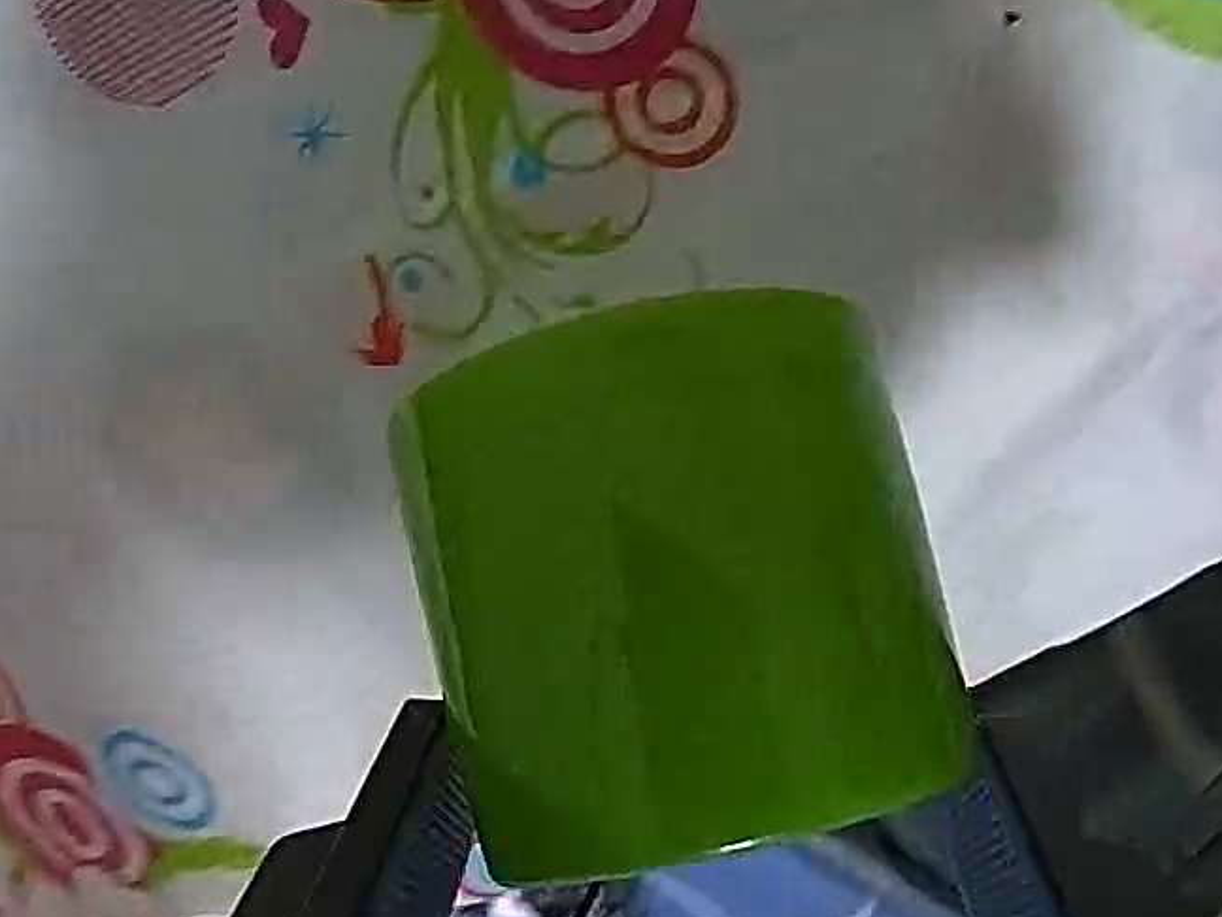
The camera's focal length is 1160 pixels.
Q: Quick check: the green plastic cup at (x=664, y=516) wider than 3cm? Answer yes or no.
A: yes
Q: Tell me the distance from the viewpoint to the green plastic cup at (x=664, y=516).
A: It's roughly 0.09m from the lens.
